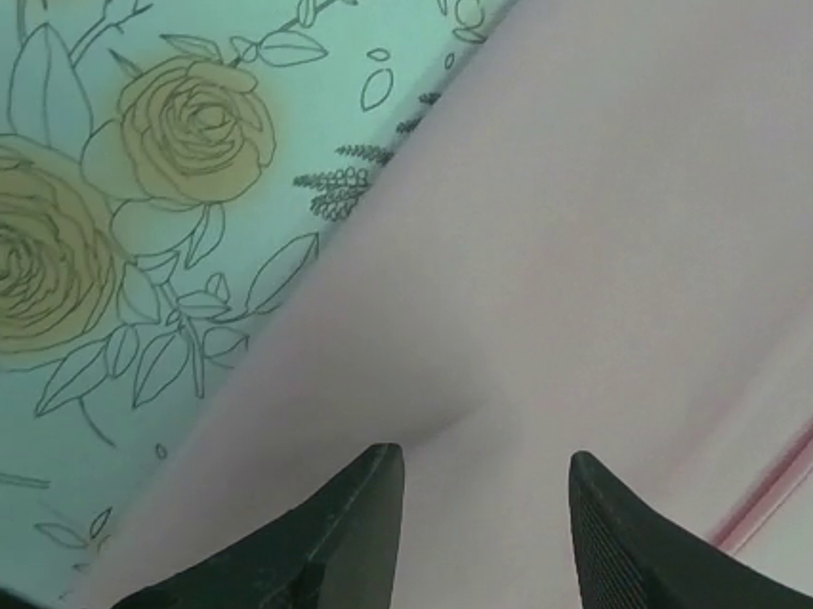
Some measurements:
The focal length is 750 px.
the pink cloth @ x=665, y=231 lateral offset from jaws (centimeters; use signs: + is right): 4.2
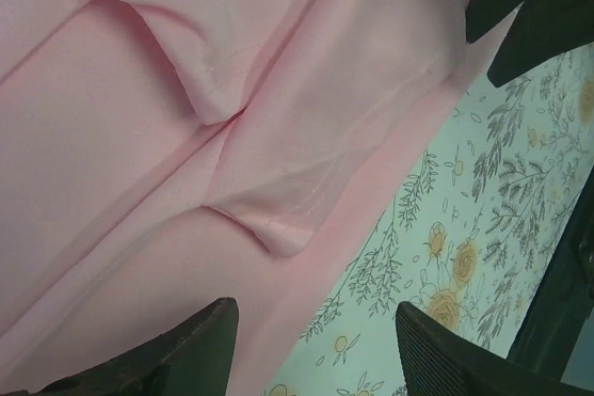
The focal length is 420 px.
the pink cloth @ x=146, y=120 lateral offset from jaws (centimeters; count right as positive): -5.6
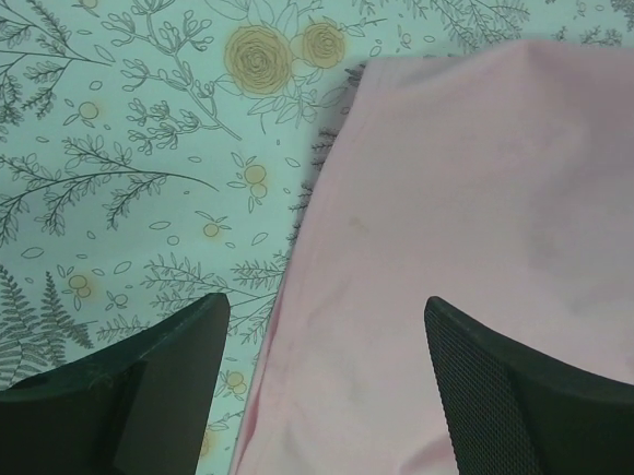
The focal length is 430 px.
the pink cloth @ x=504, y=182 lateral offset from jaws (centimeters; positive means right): 13.0
